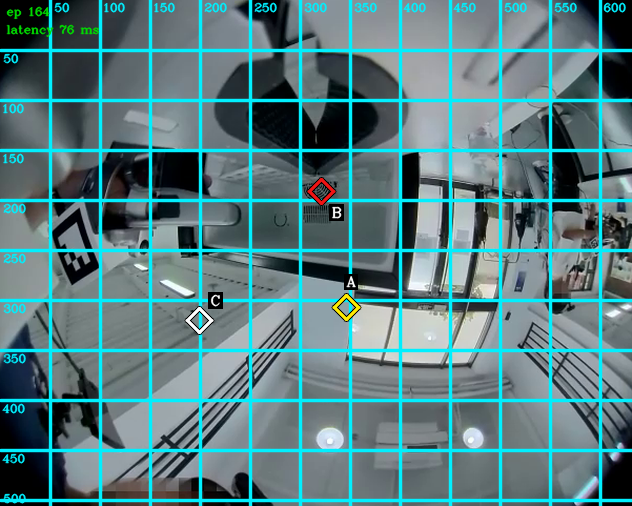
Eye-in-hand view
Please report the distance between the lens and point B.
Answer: around 0.39 m
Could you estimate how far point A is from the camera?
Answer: around 3.07 m
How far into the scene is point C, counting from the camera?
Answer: around 1.79 m
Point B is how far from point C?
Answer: around 2.38 m
